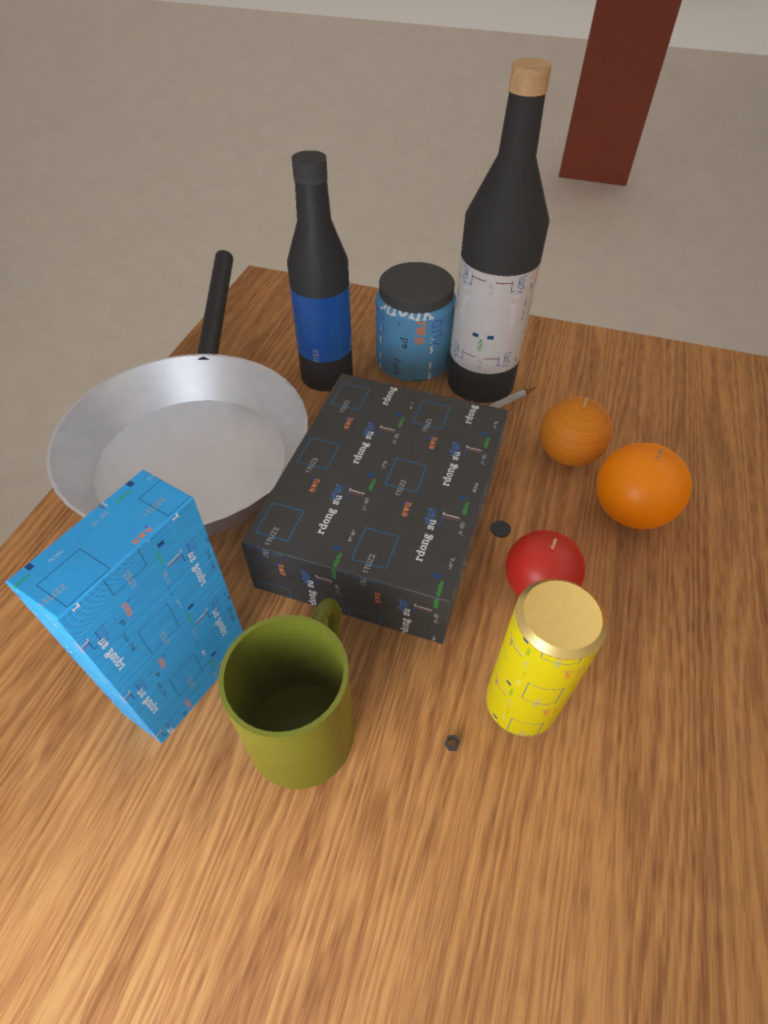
1. Find the distance between the pan at (183, 427) and the camera. Give it in cm.
In this image, the depth of the pan at (183, 427) is roughly 63.3 cm.
2. Could you check which is nearer to the camera, pixel (375, 376) or the box at (379, 506)?
The nearer to the camera, of pixel (375, 376) and the box at (379, 506), is the box at (379, 506).
3. Which one is farther, camera-wise: pixel (238, 237) or the coin at (500, 529)?
Of pixel (238, 237) and the coin at (500, 529), the one with the larger depth is pixel (238, 237).
4. Tell me how much more distant pixel (364, 299) is than the jar at (414, 321). Give it in cm.
From the camera, pixel (364, 299) is more distant than the jar at (414, 321) by 17.4 cm.
5. Going by depth from the camera, is pixel (340, 266) the nearer one relative to pixel (422, 654)?
nope
6. How far is the box at (379, 506) from the jar at (414, 321)? Give it in cm.
The vector from the box at (379, 506) to the jar at (414, 321) has a length of 23.7 cm.
